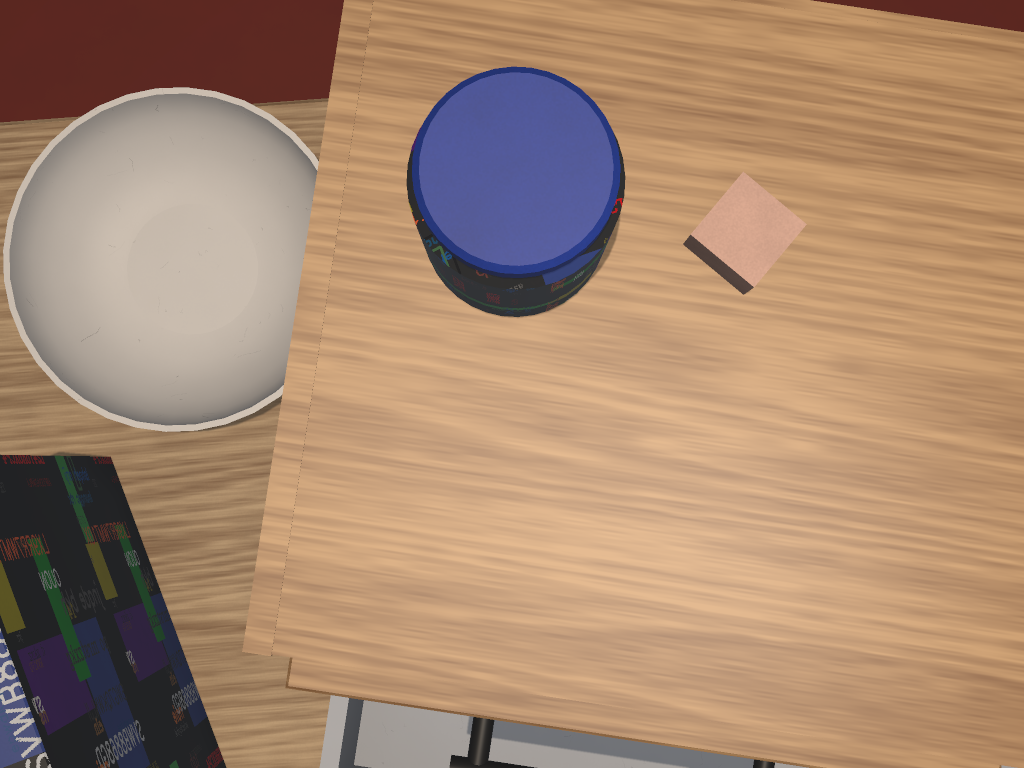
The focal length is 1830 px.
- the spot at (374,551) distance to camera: 60.7 cm
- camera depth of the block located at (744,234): 58.5 cm
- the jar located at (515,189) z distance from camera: 49.0 cm
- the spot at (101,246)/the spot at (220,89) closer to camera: the spot at (101,246)
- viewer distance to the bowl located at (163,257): 92.0 cm
